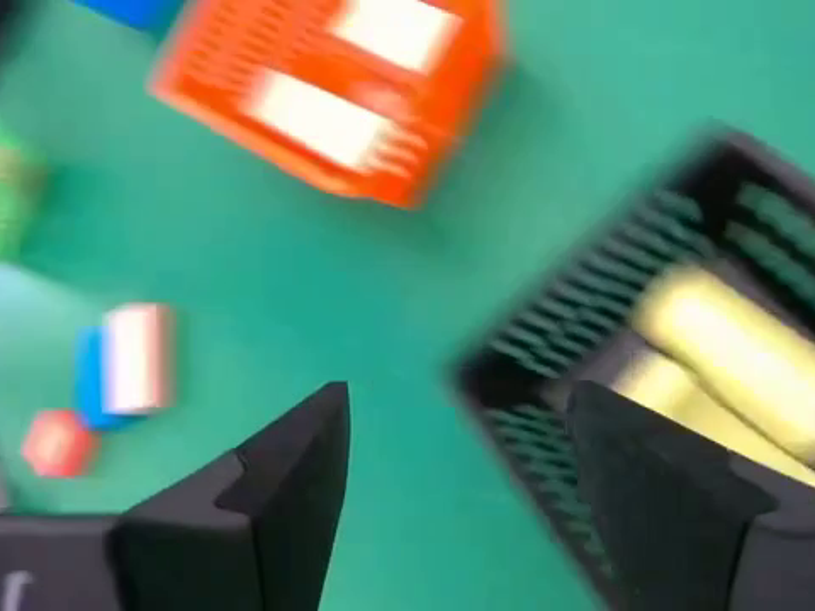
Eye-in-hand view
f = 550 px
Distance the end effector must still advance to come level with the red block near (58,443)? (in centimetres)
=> 18.0
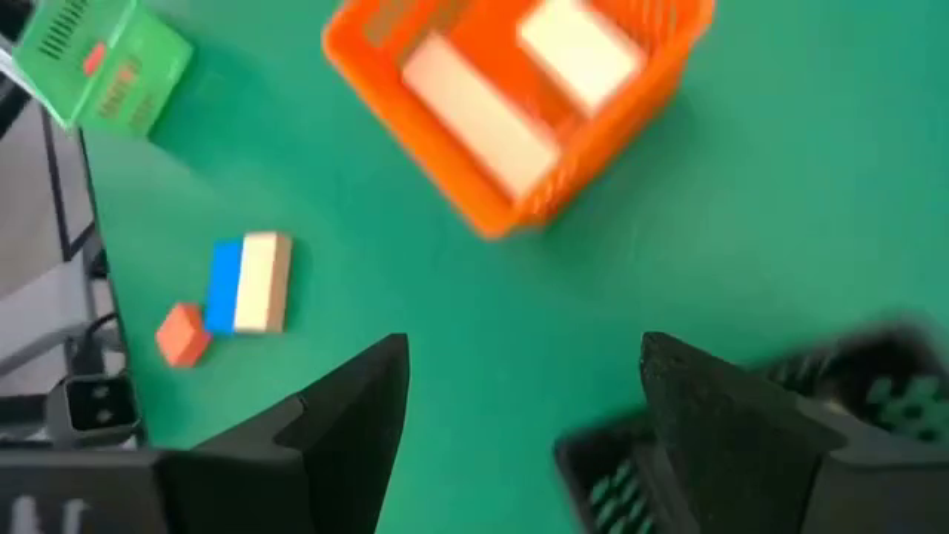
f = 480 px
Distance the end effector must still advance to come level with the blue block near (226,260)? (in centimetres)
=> 19.8
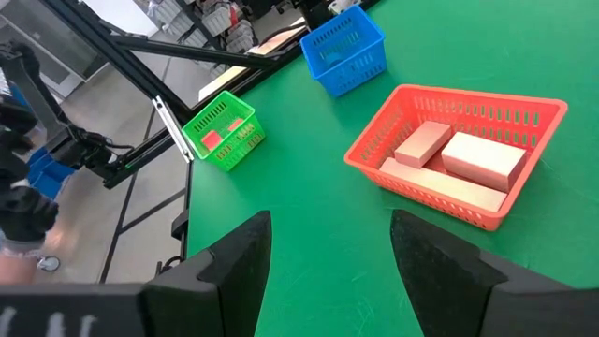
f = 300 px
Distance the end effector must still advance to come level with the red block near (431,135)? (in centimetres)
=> 20.9
